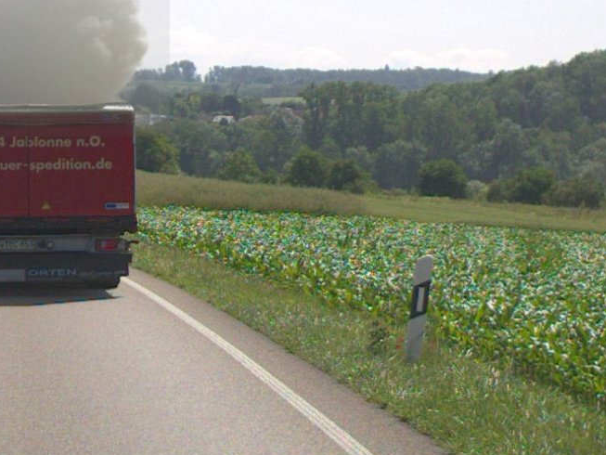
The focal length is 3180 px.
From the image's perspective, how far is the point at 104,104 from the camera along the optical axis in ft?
120

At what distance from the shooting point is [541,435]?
17023mm

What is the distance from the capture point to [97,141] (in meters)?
36.7

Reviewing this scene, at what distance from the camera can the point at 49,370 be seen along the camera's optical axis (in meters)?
23.8

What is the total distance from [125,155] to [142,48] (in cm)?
124

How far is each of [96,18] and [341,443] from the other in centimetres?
1946

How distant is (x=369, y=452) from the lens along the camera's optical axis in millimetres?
17261

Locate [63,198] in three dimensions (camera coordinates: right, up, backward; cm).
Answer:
(-277, 33, -3667)

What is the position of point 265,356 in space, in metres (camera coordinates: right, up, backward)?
(-0.30, -1.03, -25.85)

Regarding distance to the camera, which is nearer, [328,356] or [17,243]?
[328,356]

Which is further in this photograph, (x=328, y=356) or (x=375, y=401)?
(x=328, y=356)

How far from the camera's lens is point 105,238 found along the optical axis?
121 feet

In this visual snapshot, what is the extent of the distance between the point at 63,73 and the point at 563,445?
20741 mm

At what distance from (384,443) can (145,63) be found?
19358mm

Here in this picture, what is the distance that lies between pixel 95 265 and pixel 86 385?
14.6 meters

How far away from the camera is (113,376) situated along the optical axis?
919 inches

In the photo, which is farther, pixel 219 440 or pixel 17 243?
pixel 17 243

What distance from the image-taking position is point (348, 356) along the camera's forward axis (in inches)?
981

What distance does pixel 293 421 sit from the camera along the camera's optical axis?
19167 mm

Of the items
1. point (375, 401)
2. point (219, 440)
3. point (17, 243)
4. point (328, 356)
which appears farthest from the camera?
point (17, 243)

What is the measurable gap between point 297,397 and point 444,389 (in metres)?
1.37

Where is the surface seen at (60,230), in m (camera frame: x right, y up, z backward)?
(-3.32, -0.05, -43.53)

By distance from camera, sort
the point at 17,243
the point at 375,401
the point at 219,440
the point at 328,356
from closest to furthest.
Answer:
the point at 219,440
the point at 375,401
the point at 328,356
the point at 17,243
